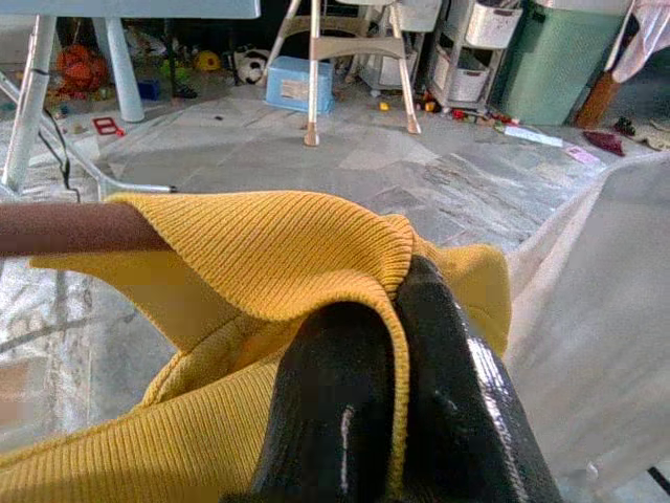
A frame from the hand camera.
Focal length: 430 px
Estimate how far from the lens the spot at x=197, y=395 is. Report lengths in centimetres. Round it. Close to 9 centimetres.
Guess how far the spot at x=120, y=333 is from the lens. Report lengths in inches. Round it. 37 inches, roughly.
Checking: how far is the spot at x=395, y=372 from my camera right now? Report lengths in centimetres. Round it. About 6 centimetres from the camera.
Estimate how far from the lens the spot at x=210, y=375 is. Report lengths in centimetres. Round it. Close to 11 centimetres.
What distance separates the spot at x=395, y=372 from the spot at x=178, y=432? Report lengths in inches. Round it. Just about 2 inches.
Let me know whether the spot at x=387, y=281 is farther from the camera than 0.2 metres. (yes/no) No
